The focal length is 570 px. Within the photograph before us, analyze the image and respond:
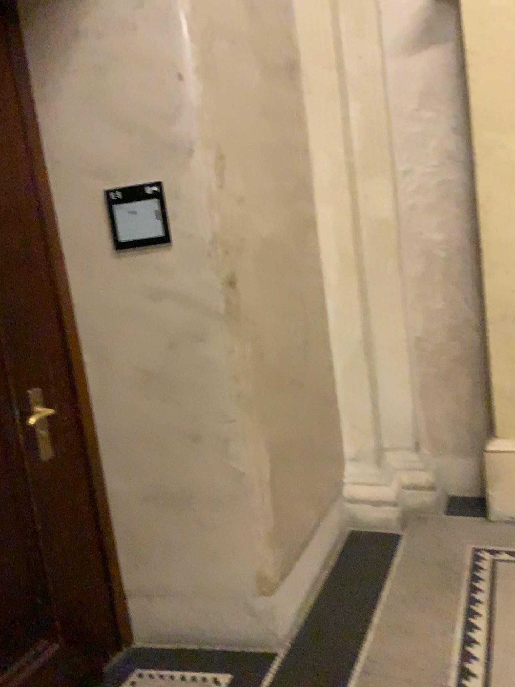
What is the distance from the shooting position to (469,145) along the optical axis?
2.72m

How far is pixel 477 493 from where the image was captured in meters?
2.96

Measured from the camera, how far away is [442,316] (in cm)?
301

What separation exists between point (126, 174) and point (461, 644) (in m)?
1.96

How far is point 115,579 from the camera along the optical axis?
219 cm

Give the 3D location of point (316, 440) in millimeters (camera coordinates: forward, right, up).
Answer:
(2697, 284, -492)

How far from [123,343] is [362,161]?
1.59 meters

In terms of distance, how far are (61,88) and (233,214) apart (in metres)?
0.71

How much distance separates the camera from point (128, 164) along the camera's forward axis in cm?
191

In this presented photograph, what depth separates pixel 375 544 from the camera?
8.73 ft

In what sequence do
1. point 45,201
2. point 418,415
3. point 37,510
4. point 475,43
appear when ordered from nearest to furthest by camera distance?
point 37,510
point 45,201
point 475,43
point 418,415

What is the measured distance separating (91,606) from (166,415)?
761mm

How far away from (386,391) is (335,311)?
0.54 metres

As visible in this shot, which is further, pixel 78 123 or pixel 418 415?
pixel 418 415

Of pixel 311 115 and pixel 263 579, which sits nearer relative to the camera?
pixel 263 579

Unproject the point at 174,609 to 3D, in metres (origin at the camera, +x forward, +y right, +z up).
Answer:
(2.17, -0.31, -1.04)

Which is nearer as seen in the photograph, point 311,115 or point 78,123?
point 78,123

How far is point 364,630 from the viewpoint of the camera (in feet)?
6.79

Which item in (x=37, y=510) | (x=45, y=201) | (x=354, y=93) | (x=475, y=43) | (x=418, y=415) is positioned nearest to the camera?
(x=37, y=510)

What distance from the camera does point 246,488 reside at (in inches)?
80.0

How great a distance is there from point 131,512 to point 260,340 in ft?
2.64

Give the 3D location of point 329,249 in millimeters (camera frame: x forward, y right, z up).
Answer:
(2830, 365, 428)

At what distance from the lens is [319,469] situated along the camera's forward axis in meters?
2.70
